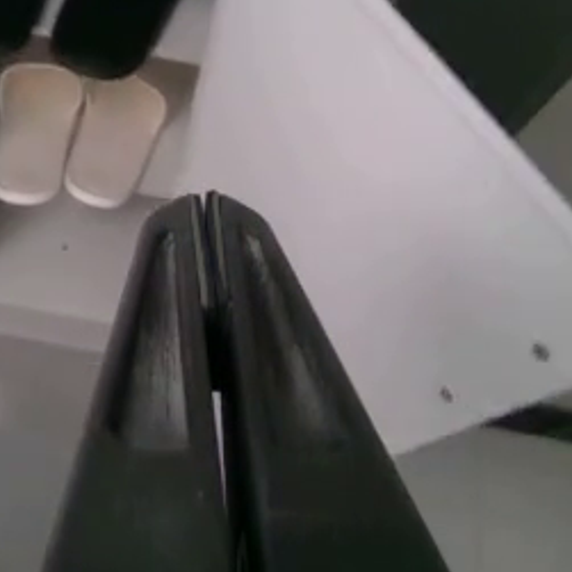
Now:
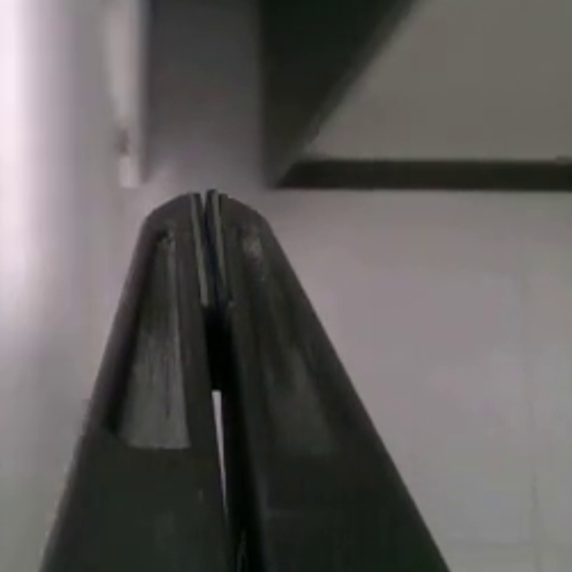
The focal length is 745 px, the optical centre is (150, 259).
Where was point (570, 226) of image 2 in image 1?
[522, 460]
